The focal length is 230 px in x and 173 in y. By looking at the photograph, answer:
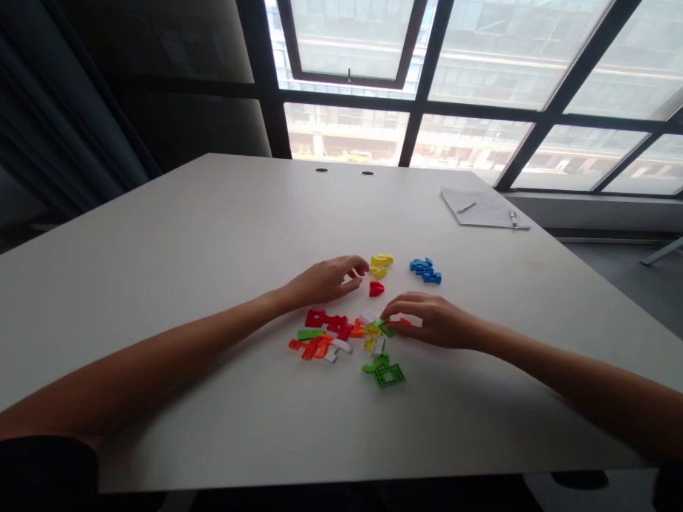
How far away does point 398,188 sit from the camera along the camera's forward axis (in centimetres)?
85.4

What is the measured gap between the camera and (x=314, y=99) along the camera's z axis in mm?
1213

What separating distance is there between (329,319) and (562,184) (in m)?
2.375

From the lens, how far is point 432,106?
123.6cm

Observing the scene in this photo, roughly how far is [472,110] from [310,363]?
71.94 inches

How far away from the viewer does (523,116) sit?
131.3 centimetres

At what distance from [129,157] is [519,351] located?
2.078 metres

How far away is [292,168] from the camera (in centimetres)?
98.1

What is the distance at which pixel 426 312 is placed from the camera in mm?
288

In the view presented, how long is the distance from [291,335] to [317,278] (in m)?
0.115

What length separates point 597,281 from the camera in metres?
0.429

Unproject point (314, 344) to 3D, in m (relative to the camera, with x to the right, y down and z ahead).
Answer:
(-0.036, 0.166, 0.337)

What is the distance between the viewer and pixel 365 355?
332mm

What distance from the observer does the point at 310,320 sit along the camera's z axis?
1.241ft

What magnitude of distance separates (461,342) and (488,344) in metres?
0.030

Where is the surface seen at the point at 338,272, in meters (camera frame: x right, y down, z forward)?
(-0.003, 0.035, 0.365)

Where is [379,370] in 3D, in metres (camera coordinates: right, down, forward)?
(0.051, 0.198, 0.301)

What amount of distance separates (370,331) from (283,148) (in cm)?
163.4
